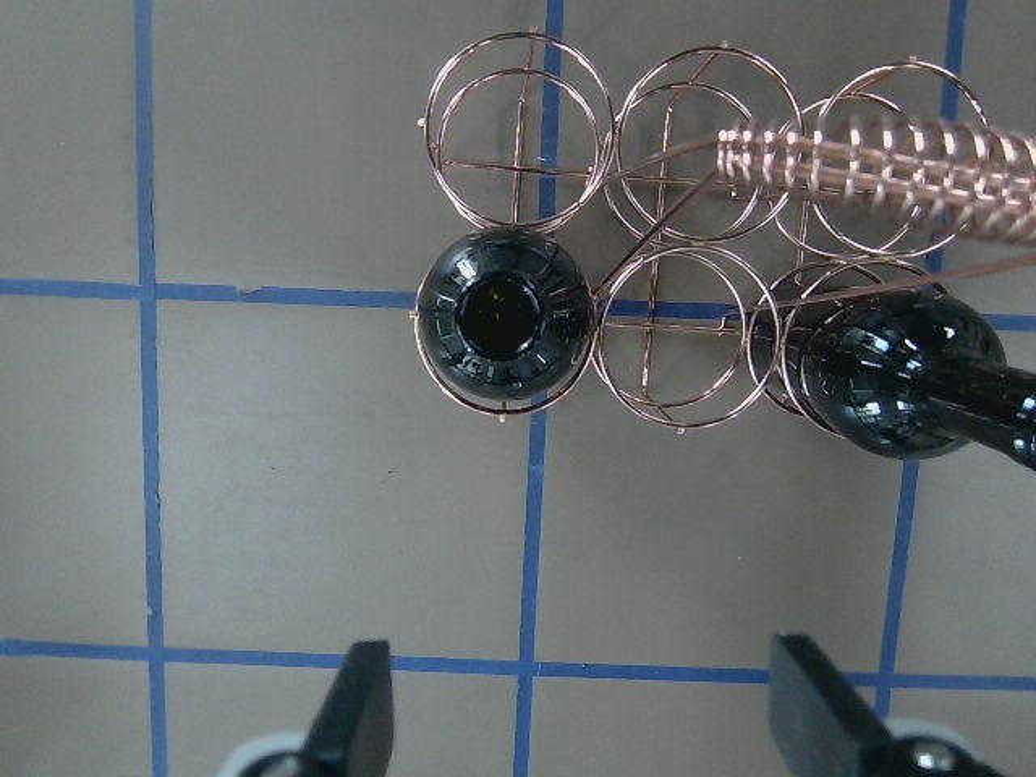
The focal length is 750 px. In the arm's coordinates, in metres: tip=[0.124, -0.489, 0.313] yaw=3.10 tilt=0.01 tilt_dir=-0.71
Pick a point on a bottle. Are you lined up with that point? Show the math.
Bottle: pixel (505, 303)
Spot straight below the gripper: (547, 438)
Error right in the picture: about -0.016 m
Error up in the picture: about 0.079 m
Picture right, in the arm's axes = (cos(yaw), sin(yaw)) = (cos(3.10), sin(3.10)) = (-0.999, 0.042)
Picture up, in the arm's axes = (-sin(yaw), cos(yaw)) = (-0.042, -0.999)
Move = error right * picture right + error up * picture up = -0.016 * (-0.999, 0.042) + 0.079 * (-0.042, -0.999) = (0.013, -0.080) m
Target = tip + move = (0.124, -0.489) + (0.013, -0.080) = (0.137, -0.569) m
Length of the move = sqrt(0.013^2 + (-0.080)^2) = 0.081 m
Lined up (within 0.02 m)? 0.081 >= 0.02, so no
